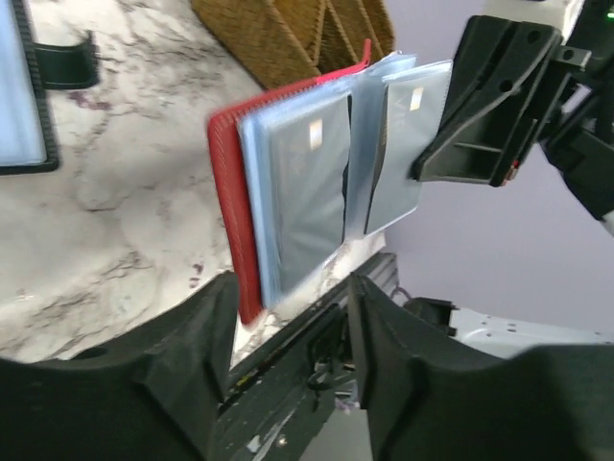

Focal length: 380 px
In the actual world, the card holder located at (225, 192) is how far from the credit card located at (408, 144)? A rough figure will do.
Straight line: 11 centimeters.
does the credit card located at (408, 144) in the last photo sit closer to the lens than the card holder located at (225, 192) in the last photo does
No
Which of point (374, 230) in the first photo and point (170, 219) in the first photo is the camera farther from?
That's point (170, 219) in the first photo.
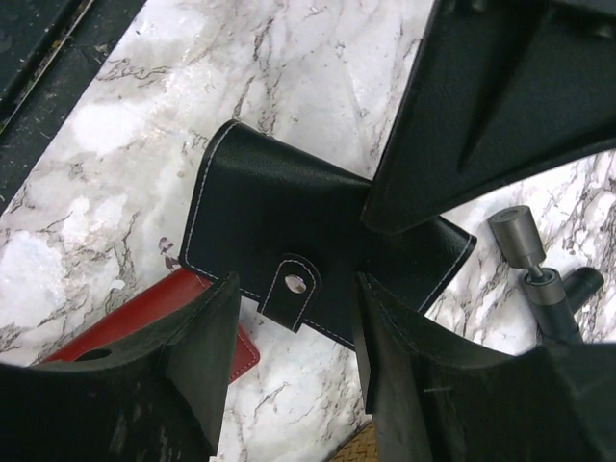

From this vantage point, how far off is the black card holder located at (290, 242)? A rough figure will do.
It's roughly 15 centimeters from the lens.
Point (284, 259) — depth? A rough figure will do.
It's 15 centimeters away.
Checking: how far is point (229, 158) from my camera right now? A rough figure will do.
About 14 centimeters.
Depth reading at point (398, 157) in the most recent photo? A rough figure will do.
Its depth is about 12 centimeters.
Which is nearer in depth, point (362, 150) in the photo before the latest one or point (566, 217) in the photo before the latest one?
Point (362, 150) in the photo before the latest one, I think.
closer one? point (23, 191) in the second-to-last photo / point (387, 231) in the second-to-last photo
Pretty sure it's point (23, 191) in the second-to-last photo.
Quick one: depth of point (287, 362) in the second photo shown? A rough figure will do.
Point (287, 362) in the second photo shown sits about 25 centimeters away.
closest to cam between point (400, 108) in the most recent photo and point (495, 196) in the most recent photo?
Point (400, 108) in the most recent photo, it seems.
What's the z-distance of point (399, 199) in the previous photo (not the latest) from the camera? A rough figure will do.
About 23 centimeters.
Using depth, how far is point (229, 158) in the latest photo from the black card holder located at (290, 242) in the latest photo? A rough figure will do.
I'd say 4 centimeters.
